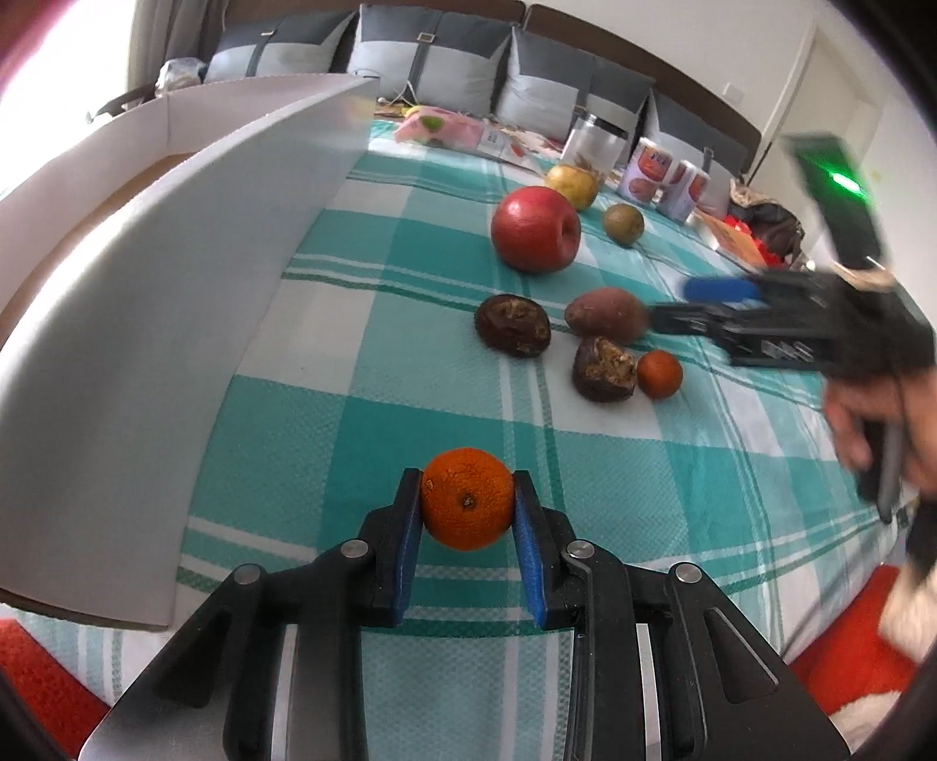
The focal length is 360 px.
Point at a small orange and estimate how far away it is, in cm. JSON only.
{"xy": [467, 487], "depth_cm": 10.3}
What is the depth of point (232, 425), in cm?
13.6
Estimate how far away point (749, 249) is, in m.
0.559
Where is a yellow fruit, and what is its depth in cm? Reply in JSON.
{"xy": [574, 183], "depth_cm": 35.4}
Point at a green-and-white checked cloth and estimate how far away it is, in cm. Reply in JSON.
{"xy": [366, 371], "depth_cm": 17.2}
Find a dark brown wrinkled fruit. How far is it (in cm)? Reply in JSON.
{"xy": [512, 323], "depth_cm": 19.2}
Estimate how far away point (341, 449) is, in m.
0.145
